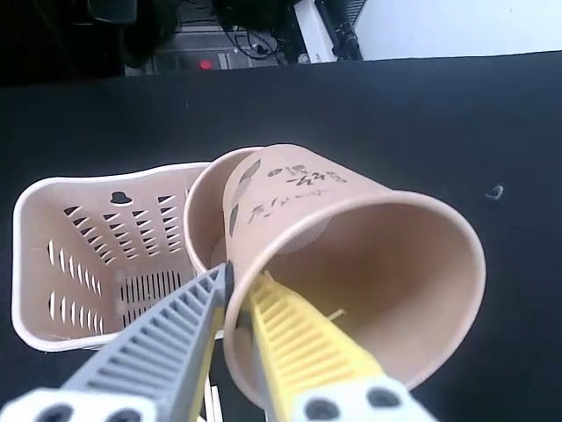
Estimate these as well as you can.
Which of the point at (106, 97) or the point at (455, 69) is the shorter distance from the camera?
the point at (106, 97)

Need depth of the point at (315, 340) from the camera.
9.4 cm

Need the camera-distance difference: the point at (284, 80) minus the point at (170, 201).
21.1 cm

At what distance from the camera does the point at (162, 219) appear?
29.6 cm

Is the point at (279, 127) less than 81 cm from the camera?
yes

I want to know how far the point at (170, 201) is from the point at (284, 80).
27.4 cm

